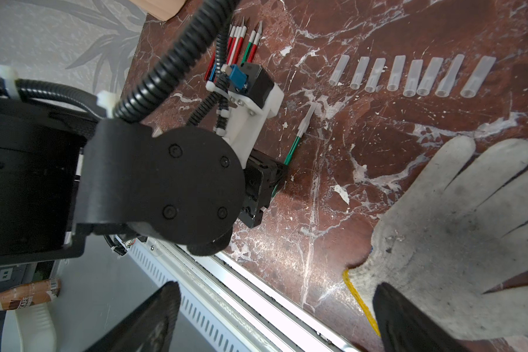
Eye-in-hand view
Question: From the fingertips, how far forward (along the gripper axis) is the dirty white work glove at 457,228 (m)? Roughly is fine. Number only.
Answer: 0.09

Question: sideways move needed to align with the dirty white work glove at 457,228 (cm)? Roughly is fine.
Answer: right by 18

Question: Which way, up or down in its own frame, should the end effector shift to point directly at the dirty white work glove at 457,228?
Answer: down

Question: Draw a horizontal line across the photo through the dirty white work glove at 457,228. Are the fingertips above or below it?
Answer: below

